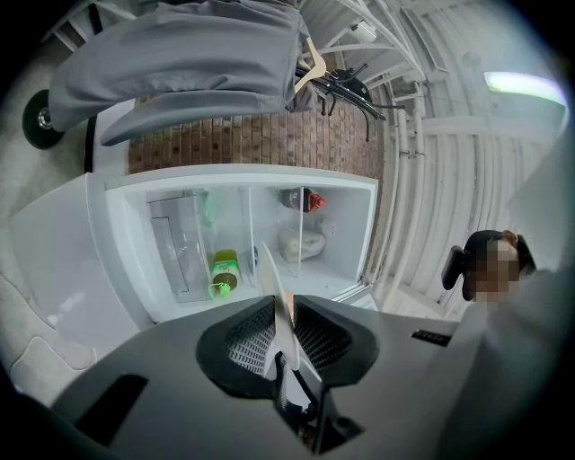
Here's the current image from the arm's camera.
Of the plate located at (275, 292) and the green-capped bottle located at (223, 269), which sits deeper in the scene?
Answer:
the green-capped bottle
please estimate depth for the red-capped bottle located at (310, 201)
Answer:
roughly 51.6 cm
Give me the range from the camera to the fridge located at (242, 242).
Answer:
roughly 74.0 cm
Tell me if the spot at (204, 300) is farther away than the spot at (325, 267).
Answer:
no
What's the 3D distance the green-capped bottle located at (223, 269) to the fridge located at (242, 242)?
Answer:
roughly 27.8 cm
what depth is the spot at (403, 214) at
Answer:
roughly 117.2 cm
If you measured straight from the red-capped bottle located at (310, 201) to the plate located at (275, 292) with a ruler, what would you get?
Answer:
roughly 44.6 cm
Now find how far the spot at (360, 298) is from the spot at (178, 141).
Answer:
roughly 120.2 cm
